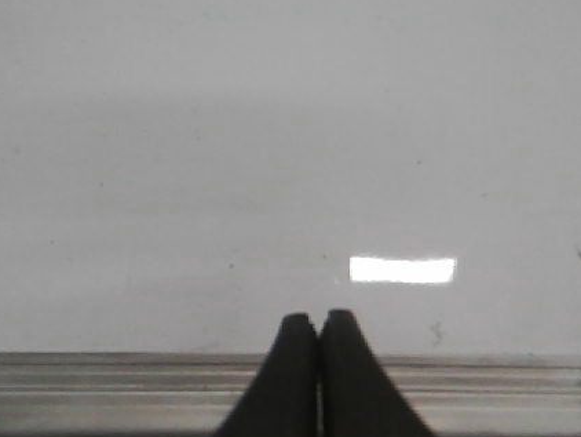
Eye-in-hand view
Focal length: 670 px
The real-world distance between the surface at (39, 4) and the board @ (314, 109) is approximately 0.07 m.
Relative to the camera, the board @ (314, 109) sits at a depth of 0.17 m.
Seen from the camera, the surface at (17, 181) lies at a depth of 0.17 m.
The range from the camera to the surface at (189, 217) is 0.17 m.
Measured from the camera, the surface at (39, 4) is 0.17 m away.
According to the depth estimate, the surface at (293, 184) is 0.17 m from the camera.
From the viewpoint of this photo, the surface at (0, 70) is 0.17 m away.
